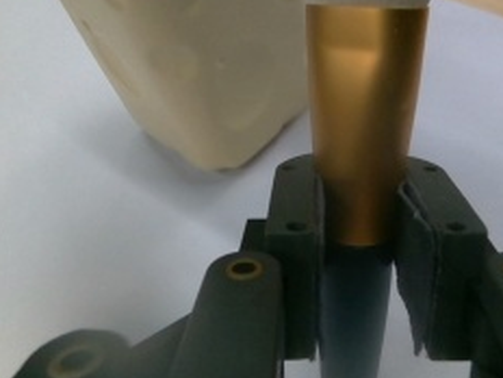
Splitting the picture with one vertical line so the copper ferrule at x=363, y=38 and the cream ceramic cup land on different sides, which side gets the copper ferrule: left or right?
(1) right
(2) left
Answer: 1
If the image were mirrored left-to-right, which side would the copper ferrule be on relative to the cream ceramic cup, right or left?
(1) left
(2) right
Answer: 1
Suppose a depth-based mist overlay is applied to the picture. Which of the cream ceramic cup or the copper ferrule would be hidden less by the mist?
(1) the cream ceramic cup
(2) the copper ferrule
Answer: 2
